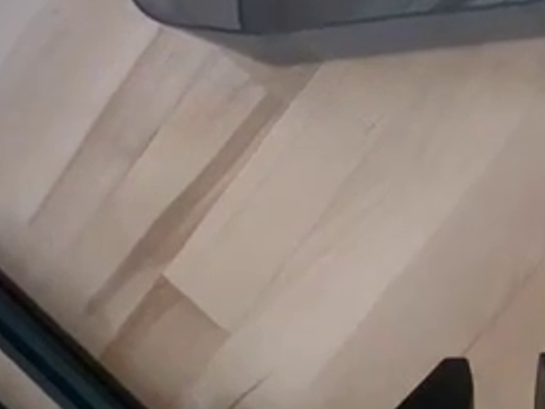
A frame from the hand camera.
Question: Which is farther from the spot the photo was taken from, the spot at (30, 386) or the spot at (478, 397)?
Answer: spot at (30, 386)

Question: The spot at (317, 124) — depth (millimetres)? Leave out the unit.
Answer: 337

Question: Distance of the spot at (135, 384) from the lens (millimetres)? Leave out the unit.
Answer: 366

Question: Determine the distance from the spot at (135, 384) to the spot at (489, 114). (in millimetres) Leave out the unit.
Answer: 225

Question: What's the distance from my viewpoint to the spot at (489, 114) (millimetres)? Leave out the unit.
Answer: 306

